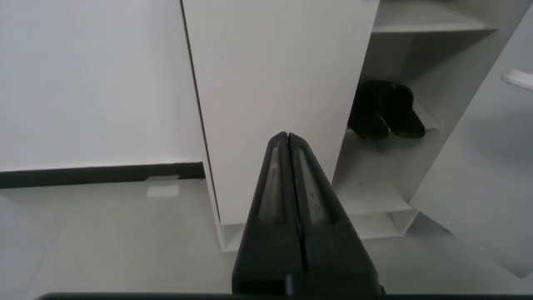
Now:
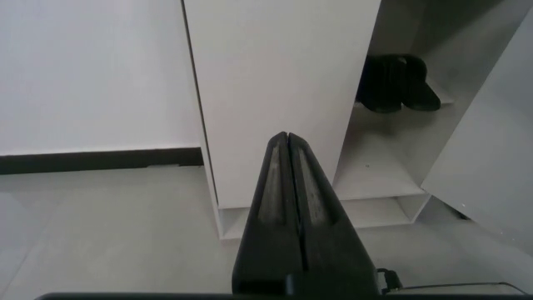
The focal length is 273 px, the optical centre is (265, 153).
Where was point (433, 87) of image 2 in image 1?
[419, 113]
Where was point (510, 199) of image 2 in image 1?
[489, 218]
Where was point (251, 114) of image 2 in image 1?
[252, 142]
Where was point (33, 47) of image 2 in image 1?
[48, 74]
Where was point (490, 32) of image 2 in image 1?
[469, 68]
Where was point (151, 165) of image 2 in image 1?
[154, 179]
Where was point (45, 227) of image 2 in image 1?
[55, 239]
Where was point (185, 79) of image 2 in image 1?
[188, 101]
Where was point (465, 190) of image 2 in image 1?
[449, 208]
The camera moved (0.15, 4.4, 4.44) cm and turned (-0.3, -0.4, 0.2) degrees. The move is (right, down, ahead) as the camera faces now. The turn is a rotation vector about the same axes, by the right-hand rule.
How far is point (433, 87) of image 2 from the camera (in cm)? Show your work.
Match in image 1: (419, 113)
Lens distortion: small
With the camera's turn undone = (419, 113) rotated by (0.3, 0.4, -0.2) degrees = (422, 111)
Disparity in y = 111 - 87 = 24 px
Pixels from centre = 111 - 153 = -42 px
Depth = (focal length * move down - pixels from centre * move ahead) / disparity = (273 * 4.4 - (-42) * 4.44) / 24 = (1201.2 - (-186.48)) / 24 = 1387.68 / 24 = 57.8 cm
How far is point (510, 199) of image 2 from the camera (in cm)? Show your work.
Match in image 1: (489, 218)
Lens distortion: too large to triangulate
Depth by eye ≈ 53.2 cm
